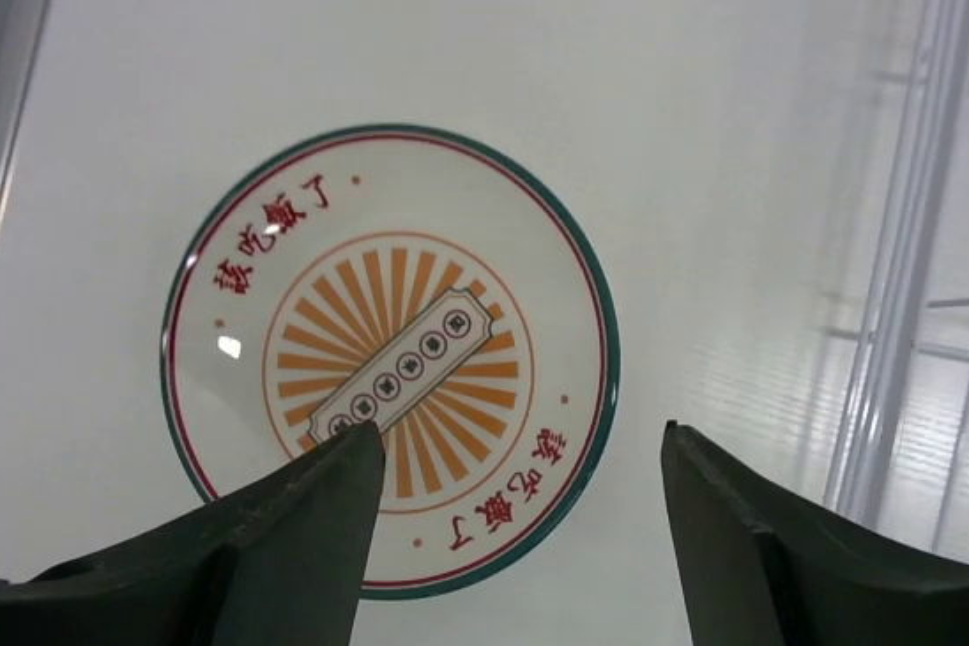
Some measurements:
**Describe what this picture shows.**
A round plate with a green rim, red Chinese characters and an orange sunburst design lies on a white surface, with two dark gripper fingers in front and a wire rack at the right.

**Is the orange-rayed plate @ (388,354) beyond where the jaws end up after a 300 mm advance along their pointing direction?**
No

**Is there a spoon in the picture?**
No, there is no spoon in view.

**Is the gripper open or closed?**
It is open.

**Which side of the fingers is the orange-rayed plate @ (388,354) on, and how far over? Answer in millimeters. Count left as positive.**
+64

